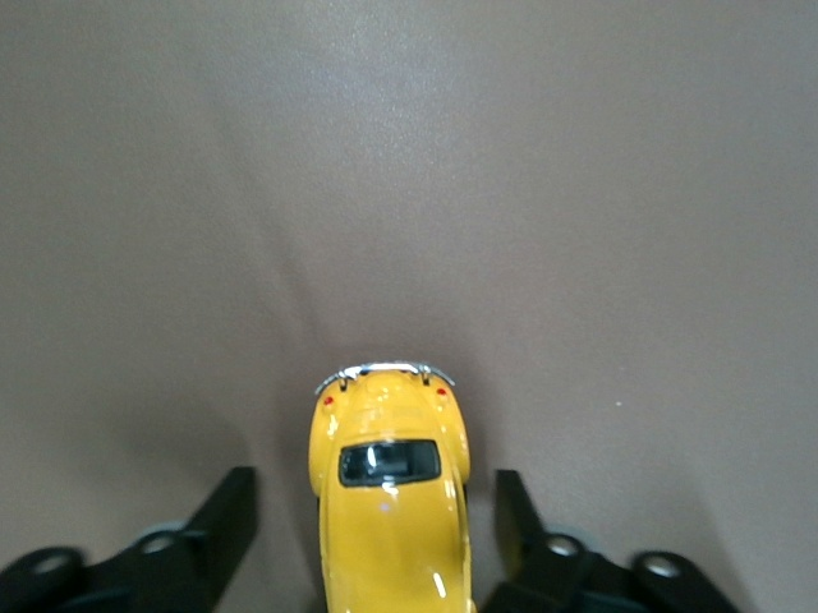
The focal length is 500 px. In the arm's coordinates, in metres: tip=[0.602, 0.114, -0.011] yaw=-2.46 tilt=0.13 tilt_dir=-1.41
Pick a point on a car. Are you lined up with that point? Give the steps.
Car: pixel (390, 511)
Going straight down, the gripper lands at: (379, 488)
Gap right in the image: about 0.003 m
Gap up in the image: about 0.008 m, ignoring height (the point only appears below the landing spot because of the viewpoint)
Image right, in the arm's axes = (cos(yaw), sin(yaw)) = (cos(-2.46), sin(-2.46)) = (-0.777, -0.630)
Image up, in the arm's axes = (-sin(yaw), cos(yaw)) = (0.630, -0.777)
Move = gap right * image right + gap up * image up = 0.003 * (-0.777, -0.630) + 0.008 * (0.630, -0.777) = (0.003, -0.008) m
New position = tip + move = (0.602, 0.114) + (0.003, -0.008) = (0.605, 0.106) m
Length of the move = sqrt(0.003^2 + (-0.008)^2) = 0.009 m
Lined up (within 0.02 m)? 0.009 < 0.02, so yes
